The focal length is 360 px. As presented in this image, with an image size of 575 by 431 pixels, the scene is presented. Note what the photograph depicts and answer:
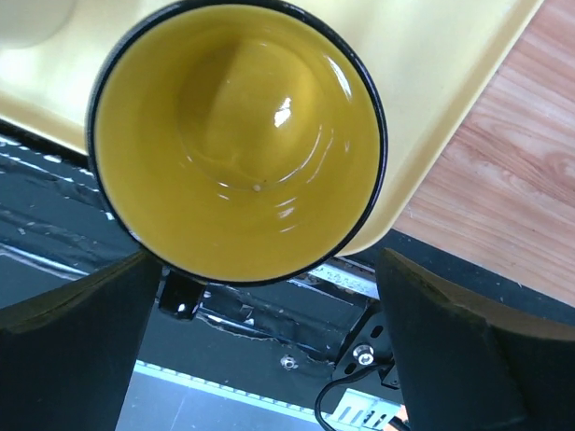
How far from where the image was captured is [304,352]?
250mm

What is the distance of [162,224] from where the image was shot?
12.9cm

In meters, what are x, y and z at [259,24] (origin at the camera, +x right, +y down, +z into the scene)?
(-0.009, -0.059, 0.111)

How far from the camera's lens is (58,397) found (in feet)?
0.272

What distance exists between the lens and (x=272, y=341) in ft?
0.802

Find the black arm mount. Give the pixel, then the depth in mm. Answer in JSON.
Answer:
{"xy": [368, 340], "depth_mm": 246}

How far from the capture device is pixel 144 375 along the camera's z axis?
0.250 meters

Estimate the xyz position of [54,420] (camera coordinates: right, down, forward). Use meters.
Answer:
(-0.054, 0.047, 0.082)

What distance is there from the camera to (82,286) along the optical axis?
3.93 inches

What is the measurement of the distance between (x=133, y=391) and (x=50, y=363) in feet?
0.676

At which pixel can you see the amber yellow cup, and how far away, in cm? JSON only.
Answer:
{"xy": [234, 130], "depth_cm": 16.6}

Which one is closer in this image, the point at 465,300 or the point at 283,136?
the point at 465,300

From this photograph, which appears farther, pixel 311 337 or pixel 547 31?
pixel 311 337

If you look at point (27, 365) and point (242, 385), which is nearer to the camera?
point (27, 365)

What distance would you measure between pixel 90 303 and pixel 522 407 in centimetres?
10.0

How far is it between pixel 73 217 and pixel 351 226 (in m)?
0.165

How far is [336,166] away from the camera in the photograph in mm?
141

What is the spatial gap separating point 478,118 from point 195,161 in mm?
150

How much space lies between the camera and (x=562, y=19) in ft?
0.578
